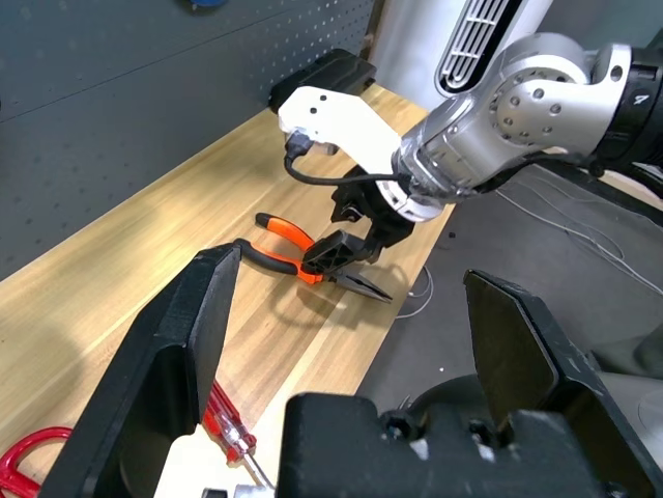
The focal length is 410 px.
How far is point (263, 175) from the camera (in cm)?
51.0
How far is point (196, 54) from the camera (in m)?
0.387
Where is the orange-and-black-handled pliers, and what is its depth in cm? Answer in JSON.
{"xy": [272, 261], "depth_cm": 40.2}
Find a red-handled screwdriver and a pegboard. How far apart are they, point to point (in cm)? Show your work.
Red-handled screwdriver: at (222, 420), depth ≈ 30.7 cm
Pegboard: at (118, 88), depth ≈ 32.7 cm
Offset across the image ≈ 27.3 cm
Depth offset = 32.7 - 30.7 = 2.0 cm
Straight-line distance = √(offset across the image² + depth offset²) = √(27.3² + 2.0²) = 27.4 cm
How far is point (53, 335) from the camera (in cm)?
34.2
